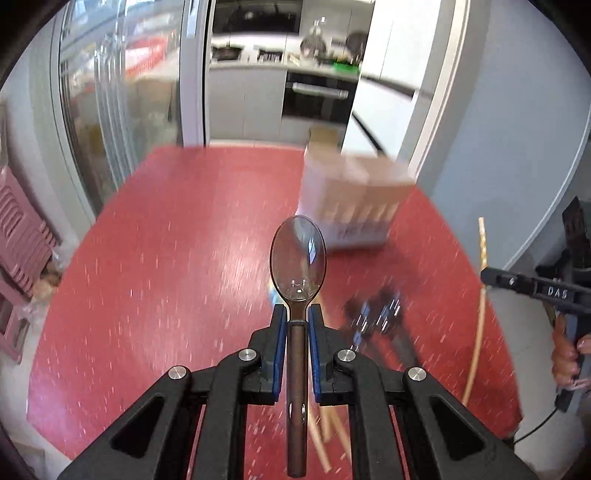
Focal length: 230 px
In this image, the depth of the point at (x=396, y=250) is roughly 36.8 centimetres.
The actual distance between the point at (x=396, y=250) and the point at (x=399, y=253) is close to 0.8 centimetres.
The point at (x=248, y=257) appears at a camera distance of 31.6 centimetres.
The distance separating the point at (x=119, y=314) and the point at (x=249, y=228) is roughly 23.7 centimetres.
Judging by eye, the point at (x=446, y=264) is 36.2 centimetres from the camera.
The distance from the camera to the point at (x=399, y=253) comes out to 36.4 centimetres.
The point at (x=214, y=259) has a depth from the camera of 30.6 centimetres.
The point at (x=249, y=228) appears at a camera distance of 35.7 centimetres.
